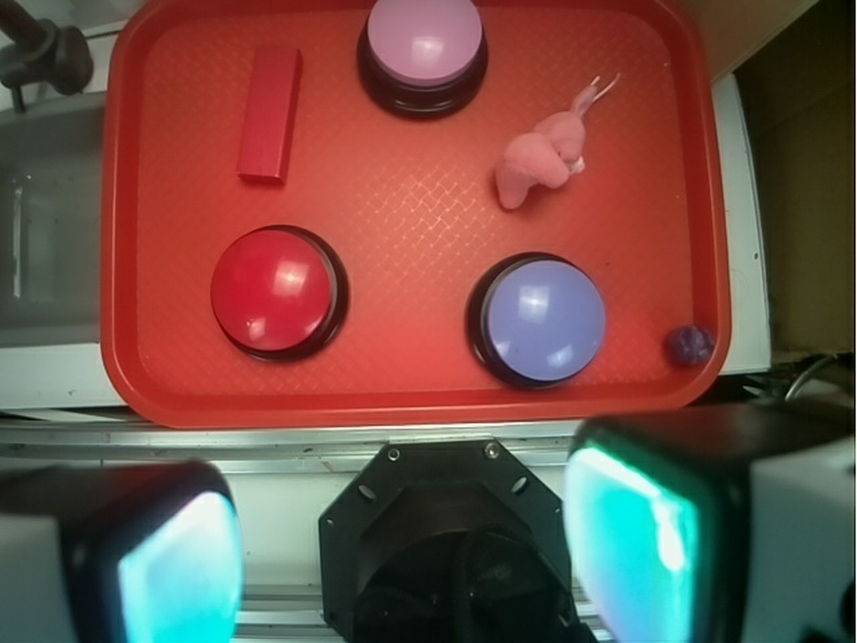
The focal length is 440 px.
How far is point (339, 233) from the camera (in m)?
0.289
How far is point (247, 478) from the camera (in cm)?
28.1
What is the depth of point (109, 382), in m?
0.284
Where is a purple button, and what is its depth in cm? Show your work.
Pixel: (541, 318)
Edge pixels: (541, 256), (541, 386)
Size in the image = 386 − 256 = 130 px
Actual size ≈ 7.7 cm
Depth = focal length × actual size / size in the image = 440 × 7.7 / 130 = 26.1 cm
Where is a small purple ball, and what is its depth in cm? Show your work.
Pixel: (688, 344)
Edge pixels: (667, 346), (714, 346)
Size in the image = 714 − 667 = 47 px
Actual size ≈ 2.8 cm
Depth = focal length × actual size / size in the image = 440 × 2.8 / 47 = 26.2 cm
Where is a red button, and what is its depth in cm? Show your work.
Pixel: (275, 288)
Edge pixels: (210, 294), (343, 294)
Size in the image = 343 − 210 = 133 px
Actual size ≈ 8.0 cm
Depth = focal length × actual size / size in the image = 440 × 8.0 / 133 = 26.5 cm
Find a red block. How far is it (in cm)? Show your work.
Pixel: (269, 113)
Edge pixels: (245, 110), (293, 117)
Size in the image = √((293 − 245)² + (117 − 110)²) = 49 px
Actual size ≈ 3.2 cm
Depth = focal length × actual size / size in the image = 440 × 3.2 / 49 = 28.7 cm
